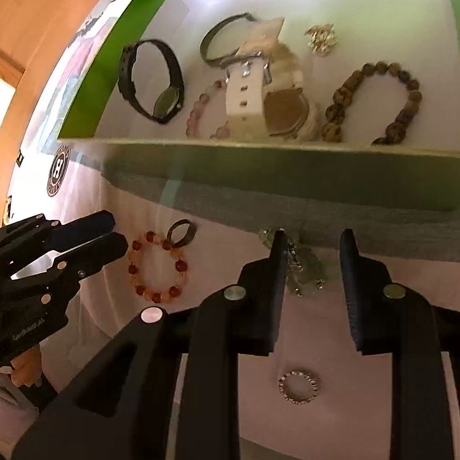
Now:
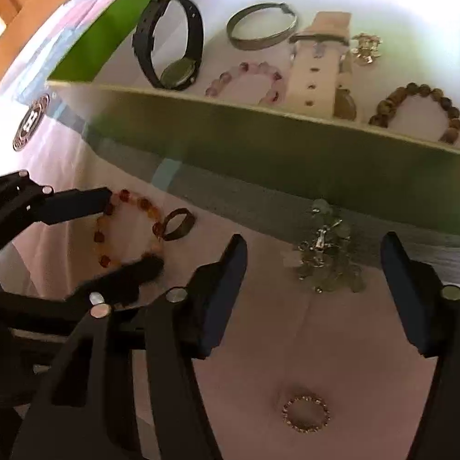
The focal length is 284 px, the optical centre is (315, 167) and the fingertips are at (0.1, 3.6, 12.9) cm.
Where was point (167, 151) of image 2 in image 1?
[168, 174]
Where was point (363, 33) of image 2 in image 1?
[316, 25]
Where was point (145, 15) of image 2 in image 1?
[121, 64]
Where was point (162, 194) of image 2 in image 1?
[170, 211]
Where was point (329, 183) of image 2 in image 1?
[296, 184]
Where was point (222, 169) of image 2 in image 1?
[209, 182]
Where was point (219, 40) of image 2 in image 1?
[197, 62]
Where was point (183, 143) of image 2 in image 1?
[179, 166]
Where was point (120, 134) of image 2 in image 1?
[130, 167]
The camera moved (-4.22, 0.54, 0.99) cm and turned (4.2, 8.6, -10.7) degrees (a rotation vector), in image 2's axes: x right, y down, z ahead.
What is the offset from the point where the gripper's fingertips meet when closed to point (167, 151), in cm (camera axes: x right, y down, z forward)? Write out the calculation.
Same point in image 1: (168, 174)
Lens distortion: too large to triangulate
Estimated depth ≈ 14.8 cm
Right of the camera ≈ -8.6 cm
Down from the camera ≈ -0.9 cm
From the fingertips = (right, down, depth) − fingertips = (-8.6, -0.9, 14.8) − (0.1, 3.6, 12.9) = (-8.7, -4.5, 1.9) cm
If I closed now, would that point be between the fingertips? no
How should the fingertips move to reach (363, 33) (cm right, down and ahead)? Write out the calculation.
Same point in image 1: (316, 25)
Lens distortion: large, but it has little effect on this depth
Without the rotation = (316, 25) rotated by (-4.2, -8.6, 10.7) degrees = (298, 48)
Disparity in x = 298 − 363 = -65 px
Pixels from centre = 298 − 315 = -17 px
Depth = (focal length × move right − pixels from centre × move ahead) ÷ disparity = (284 × (-4.22) − (-17) × 0.99) ÷ (-65) = (-1198.48 − (-16.83)) ÷ (-65) = -1181.65 ÷ (-65) = 18.2 cm
Right of the camera ≈ 3.4 cm
Down from the camera ≈ -9.4 cm
From the fingertips = (right, down, depth) − fingertips = (3.4, -9.4, 18.2) − (0.1, 3.6, 12.9) = (3.3, -13.0, 5.3) cm
If I closed now, would that point be between the fingertips? no
